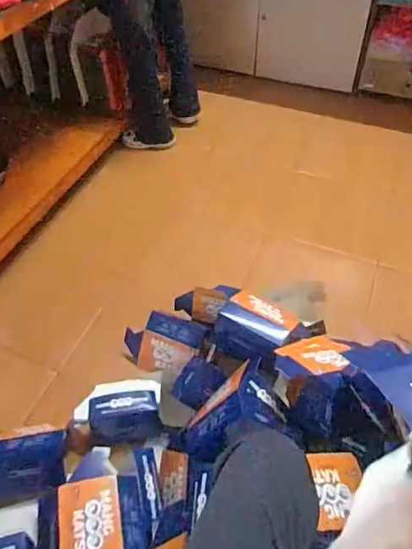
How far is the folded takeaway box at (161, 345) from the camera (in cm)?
145.2
